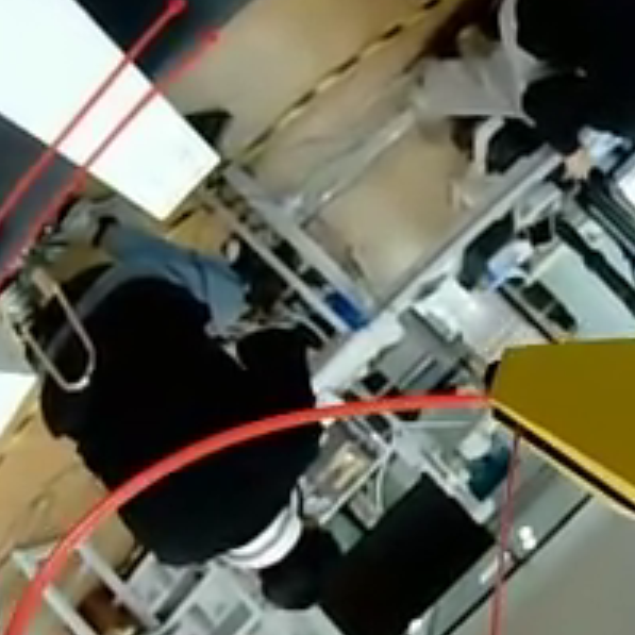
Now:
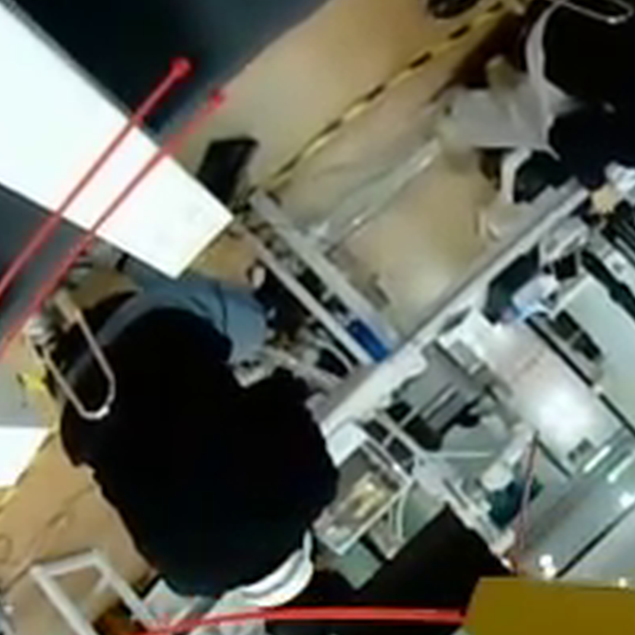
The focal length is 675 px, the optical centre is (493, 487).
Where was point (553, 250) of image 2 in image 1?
[527, 215]
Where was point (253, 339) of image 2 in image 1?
[230, 311]
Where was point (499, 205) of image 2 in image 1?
[472, 177]
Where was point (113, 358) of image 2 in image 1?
[92, 329]
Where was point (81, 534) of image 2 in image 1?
[62, 516]
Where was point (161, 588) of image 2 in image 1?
[145, 566]
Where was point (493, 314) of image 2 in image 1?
[468, 280]
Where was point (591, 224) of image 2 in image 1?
[565, 190]
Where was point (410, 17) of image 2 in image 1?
out of view
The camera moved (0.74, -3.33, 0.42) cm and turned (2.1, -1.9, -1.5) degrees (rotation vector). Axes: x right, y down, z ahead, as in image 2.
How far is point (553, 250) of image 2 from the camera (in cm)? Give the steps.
In image 1: (527, 215)
Lens distortion: too large to triangulate
Depth by eye ≈ 188.8 cm
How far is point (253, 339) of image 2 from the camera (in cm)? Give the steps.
In image 1: (230, 311)
Lens distortion: too large to triangulate
Depth by eye ≈ 163.0 cm
